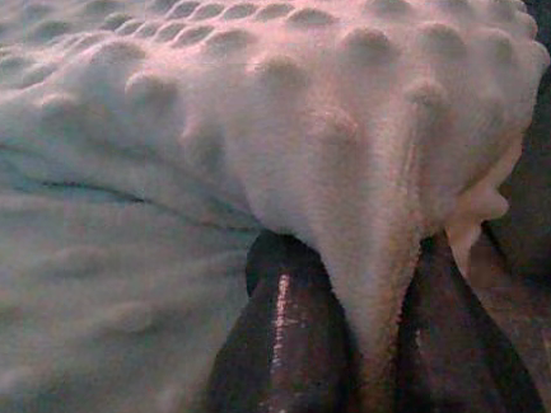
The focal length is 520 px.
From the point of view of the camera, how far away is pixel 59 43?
0.14 metres

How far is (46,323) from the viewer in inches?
3.57

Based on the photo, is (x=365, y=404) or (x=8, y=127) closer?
(x=365, y=404)

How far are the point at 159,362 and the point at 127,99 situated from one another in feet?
0.16

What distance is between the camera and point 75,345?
8.8 centimetres

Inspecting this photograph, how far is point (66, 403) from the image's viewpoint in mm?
82

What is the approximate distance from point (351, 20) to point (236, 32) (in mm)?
25

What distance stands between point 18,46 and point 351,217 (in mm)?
121

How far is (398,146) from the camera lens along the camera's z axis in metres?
0.07

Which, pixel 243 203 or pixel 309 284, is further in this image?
pixel 243 203

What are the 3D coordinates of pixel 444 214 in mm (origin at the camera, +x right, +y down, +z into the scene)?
(26, 1, 77)

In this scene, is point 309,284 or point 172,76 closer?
point 309,284

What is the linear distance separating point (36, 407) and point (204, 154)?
0.05m

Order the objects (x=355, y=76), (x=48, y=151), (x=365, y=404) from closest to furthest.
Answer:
(x=365, y=404) < (x=355, y=76) < (x=48, y=151)

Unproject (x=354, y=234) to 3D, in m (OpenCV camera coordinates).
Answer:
(0.011, 0.004, 0.067)

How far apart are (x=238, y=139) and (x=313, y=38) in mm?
28

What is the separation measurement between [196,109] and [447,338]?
57 millimetres

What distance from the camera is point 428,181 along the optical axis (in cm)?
7.8

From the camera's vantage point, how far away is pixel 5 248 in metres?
0.10

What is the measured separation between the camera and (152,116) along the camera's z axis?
98 mm

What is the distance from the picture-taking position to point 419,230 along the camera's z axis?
0.07 m

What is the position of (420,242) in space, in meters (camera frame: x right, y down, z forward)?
(0.020, 0.005, 0.069)

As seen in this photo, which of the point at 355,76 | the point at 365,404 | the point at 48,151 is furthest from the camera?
the point at 48,151
